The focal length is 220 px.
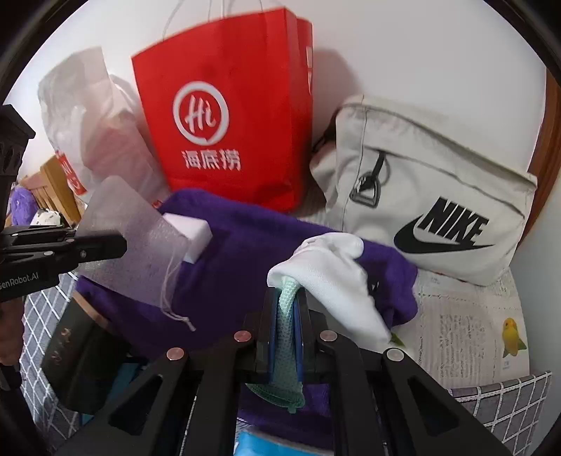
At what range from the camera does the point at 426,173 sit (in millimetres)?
184

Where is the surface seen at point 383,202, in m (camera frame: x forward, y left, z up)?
(0.213, -0.105, 0.039)

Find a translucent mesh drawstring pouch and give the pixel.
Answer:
[140,239]

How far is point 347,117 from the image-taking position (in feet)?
0.700

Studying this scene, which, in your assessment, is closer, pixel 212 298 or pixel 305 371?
pixel 305 371

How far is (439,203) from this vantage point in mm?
185

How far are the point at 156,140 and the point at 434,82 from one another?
17.28 inches

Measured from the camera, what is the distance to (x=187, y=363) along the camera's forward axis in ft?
0.205

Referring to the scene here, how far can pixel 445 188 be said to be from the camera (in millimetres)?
179

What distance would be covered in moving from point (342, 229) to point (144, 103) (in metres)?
0.329

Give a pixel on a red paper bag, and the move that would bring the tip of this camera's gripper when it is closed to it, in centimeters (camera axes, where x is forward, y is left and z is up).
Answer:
(228, 116), offset (8.1, 6.5, 17.5)

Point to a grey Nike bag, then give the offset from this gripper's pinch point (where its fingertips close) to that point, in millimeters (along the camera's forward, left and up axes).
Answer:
(438, 196), offset (54, -161, 80)

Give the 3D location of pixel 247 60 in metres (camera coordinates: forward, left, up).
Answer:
(0.161, 0.038, 0.179)

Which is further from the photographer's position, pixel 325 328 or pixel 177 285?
pixel 177 285

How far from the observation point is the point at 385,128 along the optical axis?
19.2cm

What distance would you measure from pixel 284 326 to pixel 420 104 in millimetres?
359

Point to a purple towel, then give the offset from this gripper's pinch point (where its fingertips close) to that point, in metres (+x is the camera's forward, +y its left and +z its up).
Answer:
(245, 253), offset (0.132, 0.049, 0.019)

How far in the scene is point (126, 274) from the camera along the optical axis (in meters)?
0.153

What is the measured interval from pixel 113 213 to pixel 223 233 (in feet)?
0.517

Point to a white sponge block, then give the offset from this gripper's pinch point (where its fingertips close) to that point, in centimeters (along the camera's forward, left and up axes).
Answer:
(196, 232), offset (11.8, 10.8, 4.4)

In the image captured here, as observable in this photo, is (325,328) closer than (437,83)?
Yes

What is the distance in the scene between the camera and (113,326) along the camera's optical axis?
0.485 feet
